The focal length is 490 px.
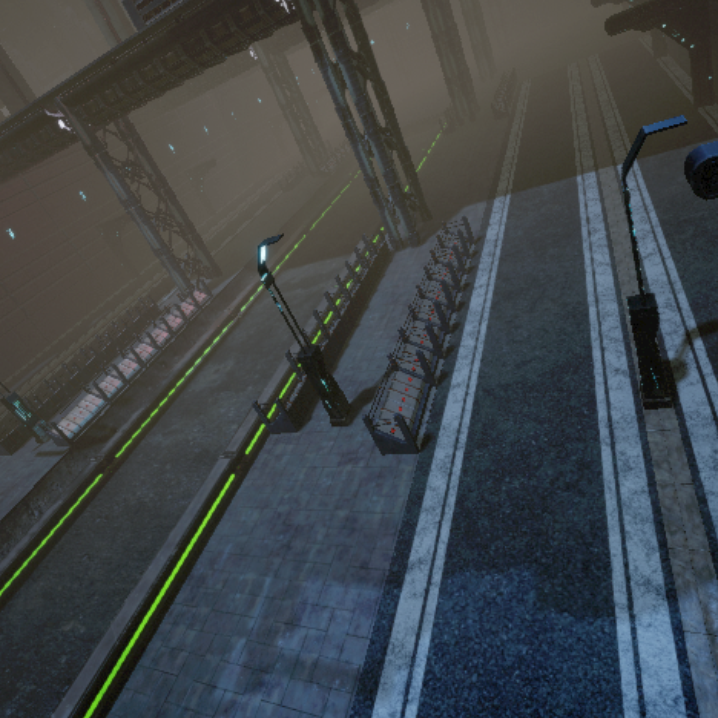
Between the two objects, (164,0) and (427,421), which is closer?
(427,421)

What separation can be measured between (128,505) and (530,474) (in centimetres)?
1336

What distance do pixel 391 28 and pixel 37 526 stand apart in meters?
71.2

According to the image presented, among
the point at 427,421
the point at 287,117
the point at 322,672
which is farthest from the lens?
the point at 287,117

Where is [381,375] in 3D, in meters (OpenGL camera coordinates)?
(0.66, -0.43, -15.11)

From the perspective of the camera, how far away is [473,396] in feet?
41.9

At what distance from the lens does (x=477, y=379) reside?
13209 mm

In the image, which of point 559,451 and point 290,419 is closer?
point 559,451

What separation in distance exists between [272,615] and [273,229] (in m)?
28.2

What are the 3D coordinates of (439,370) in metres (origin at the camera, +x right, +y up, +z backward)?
(2.27, -0.27, -14.10)

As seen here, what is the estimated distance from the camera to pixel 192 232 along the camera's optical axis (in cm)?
2831

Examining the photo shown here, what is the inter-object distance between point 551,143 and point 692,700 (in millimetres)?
25050

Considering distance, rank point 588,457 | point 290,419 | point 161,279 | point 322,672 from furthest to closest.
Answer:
1. point 161,279
2. point 290,419
3. point 588,457
4. point 322,672

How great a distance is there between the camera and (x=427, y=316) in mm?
15554

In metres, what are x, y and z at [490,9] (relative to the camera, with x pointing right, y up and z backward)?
(16.46, 43.94, -58.42)

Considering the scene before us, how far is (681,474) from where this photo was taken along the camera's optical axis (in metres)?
9.09

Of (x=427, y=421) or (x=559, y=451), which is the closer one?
(x=559, y=451)

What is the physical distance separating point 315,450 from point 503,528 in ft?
18.4

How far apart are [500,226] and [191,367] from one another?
1530 centimetres

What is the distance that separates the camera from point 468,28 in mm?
44093

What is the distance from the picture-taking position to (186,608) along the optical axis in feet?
36.7

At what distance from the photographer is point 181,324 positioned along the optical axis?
25.4m

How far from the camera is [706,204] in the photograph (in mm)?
15323
